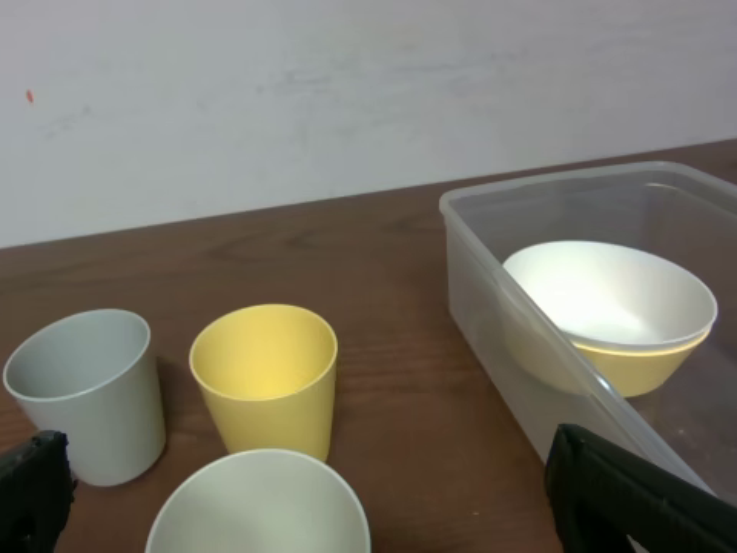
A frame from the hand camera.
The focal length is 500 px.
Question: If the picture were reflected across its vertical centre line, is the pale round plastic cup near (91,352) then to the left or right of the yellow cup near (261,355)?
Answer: right

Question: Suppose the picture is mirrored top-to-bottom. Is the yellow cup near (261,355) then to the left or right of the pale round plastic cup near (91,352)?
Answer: right

